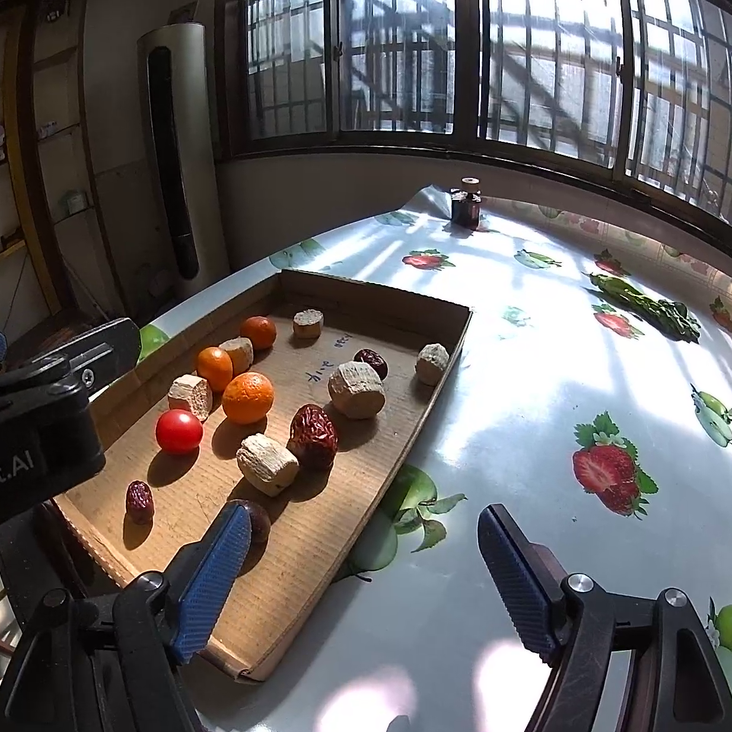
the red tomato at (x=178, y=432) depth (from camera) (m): 0.205
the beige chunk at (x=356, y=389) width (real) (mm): 34
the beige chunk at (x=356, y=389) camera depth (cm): 22.3
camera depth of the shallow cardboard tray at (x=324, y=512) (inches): 7.6
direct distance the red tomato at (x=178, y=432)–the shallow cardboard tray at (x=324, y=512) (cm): 10.3
